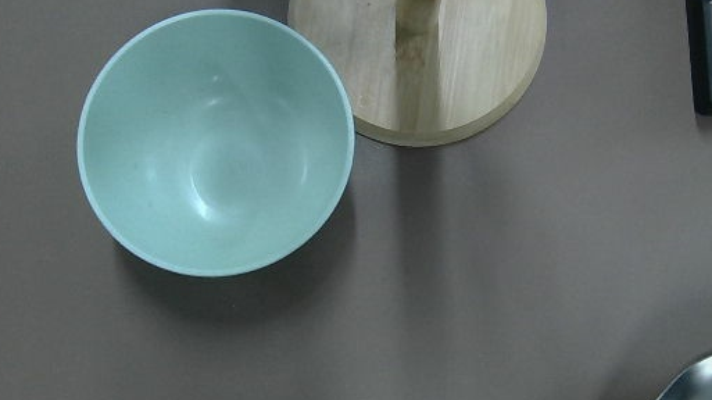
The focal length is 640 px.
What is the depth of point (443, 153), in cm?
37.1
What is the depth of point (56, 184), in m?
0.367
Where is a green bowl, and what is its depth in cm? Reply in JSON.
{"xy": [217, 132], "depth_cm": 36.2}
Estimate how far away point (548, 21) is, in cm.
38.2
